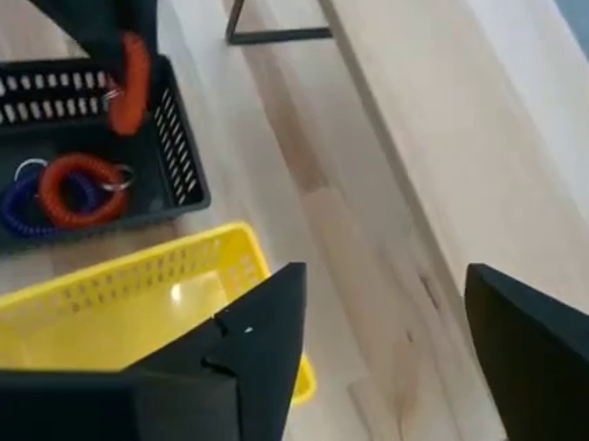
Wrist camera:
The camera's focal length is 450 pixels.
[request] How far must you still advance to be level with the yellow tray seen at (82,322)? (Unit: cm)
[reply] 13.6 centimetres
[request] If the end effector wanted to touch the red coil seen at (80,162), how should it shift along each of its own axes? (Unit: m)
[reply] 0.183 metres to the left, 0.022 metres down and 0.187 metres forward
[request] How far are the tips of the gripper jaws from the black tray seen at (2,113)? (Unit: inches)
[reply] 11.8 inches
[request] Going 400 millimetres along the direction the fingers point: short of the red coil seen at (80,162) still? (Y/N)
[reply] N
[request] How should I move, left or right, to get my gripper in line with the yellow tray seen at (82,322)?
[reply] Left
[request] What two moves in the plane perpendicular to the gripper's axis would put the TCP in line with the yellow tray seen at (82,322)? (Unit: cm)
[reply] 17.1 centimetres to the left and 10.9 centimetres down
